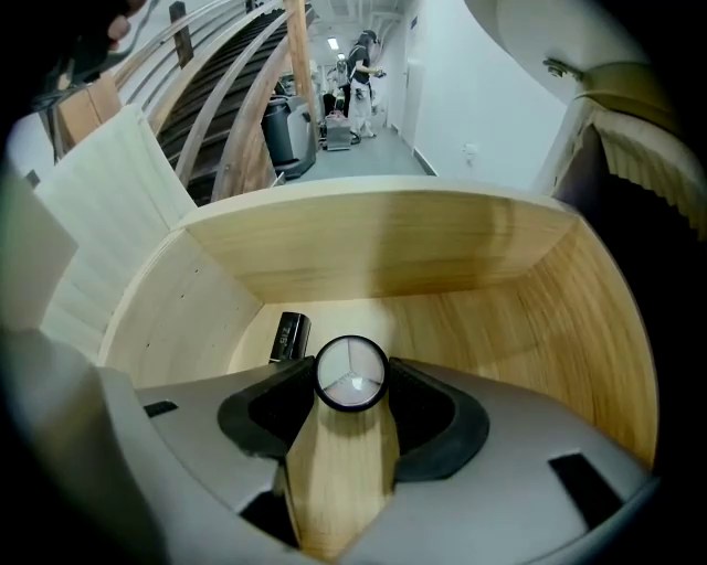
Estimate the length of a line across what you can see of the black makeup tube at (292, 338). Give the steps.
Real span ~ 2.5 cm
Edge pixels: (275, 335), (307, 342)
Span in the image = sqrt((307 - 275)**2 + (342 - 335)**2) = 33 px
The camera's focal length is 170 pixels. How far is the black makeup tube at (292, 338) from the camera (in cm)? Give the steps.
Depth = focal length * real span / span in the image = 170 * 2.5 / 33 = 12.9 cm
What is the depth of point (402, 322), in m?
0.128
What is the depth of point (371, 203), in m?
0.067
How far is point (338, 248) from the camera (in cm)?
9.0
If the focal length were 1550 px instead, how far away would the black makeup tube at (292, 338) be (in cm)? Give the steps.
Depth = focal length * real span / span in the image = 1550 * 2.5 / 33 = 117.4 cm
